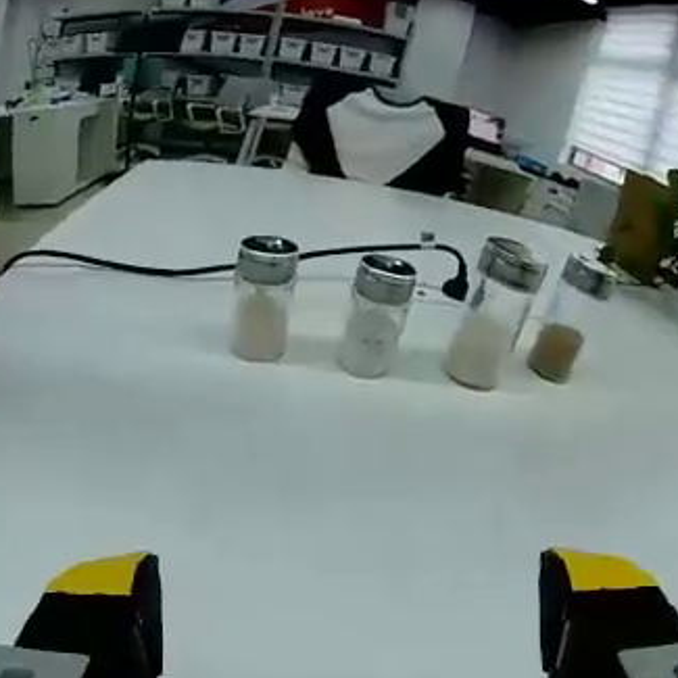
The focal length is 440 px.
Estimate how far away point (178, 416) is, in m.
0.270
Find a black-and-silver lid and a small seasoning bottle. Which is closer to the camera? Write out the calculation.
Black-and-silver lid: at (268, 259), depth ≈ 28.8 cm
Small seasoning bottle: at (587, 284), depth ≈ 35.3 cm
Comparison: 28.8 < 35.3
Closer: black-and-silver lid
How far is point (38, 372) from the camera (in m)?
0.266
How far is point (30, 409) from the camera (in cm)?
23.7
